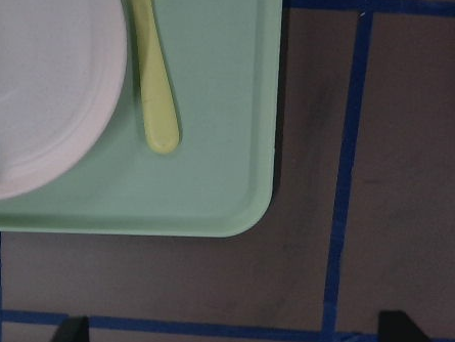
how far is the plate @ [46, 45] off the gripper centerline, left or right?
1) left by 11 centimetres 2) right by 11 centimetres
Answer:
1
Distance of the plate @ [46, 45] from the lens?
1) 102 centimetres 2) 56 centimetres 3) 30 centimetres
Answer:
3
